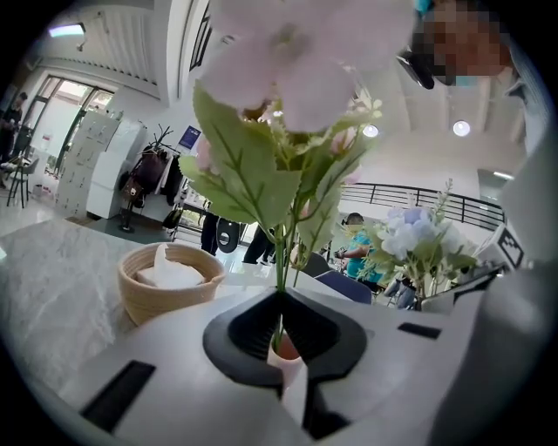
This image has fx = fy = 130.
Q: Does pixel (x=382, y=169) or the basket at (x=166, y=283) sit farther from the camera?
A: Pixel (x=382, y=169)
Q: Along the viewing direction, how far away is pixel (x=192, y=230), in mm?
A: Approximately 2237 millimeters
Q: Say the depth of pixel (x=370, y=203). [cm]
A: Approximately 429.4 centimeters
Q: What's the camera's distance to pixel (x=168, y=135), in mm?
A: Approximately 1898 millimeters
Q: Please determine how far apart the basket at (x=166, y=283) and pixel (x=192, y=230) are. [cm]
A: Approximately 255.1 centimeters
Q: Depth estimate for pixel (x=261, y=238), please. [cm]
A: Approximately 224.8 centimeters
